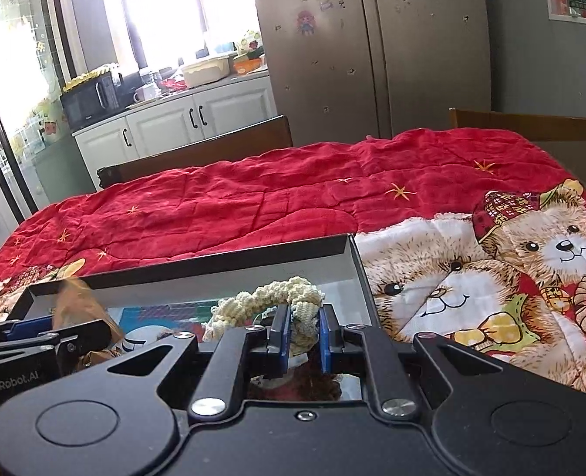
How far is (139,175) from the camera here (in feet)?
2.15

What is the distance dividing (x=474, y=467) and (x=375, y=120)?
50.90 inches

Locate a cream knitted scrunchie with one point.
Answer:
[273, 300]

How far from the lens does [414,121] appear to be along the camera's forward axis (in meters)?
1.18

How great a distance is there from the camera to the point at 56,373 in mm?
115

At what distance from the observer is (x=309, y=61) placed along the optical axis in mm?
1090

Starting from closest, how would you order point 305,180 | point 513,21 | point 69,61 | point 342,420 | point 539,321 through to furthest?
point 342,420
point 539,321
point 305,180
point 513,21
point 69,61

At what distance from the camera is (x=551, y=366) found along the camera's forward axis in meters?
0.14

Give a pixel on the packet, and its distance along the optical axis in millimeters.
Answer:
(77, 304), 182 millimeters

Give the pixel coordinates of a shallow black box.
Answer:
(220,265)

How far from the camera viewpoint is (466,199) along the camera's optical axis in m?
0.28

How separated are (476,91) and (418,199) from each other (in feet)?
3.73

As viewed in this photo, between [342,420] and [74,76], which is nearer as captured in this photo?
[342,420]

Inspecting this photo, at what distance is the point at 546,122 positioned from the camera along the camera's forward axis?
470mm

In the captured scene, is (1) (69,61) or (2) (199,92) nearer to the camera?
(2) (199,92)

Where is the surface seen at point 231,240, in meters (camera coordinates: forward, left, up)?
(0.309, 0.059, -0.002)

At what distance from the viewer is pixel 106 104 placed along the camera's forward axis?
156.2cm

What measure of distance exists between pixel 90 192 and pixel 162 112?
35.33 inches

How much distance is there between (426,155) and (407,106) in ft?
2.99

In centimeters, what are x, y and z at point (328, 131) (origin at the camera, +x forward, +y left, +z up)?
(123.6, -13.7, 42.4)
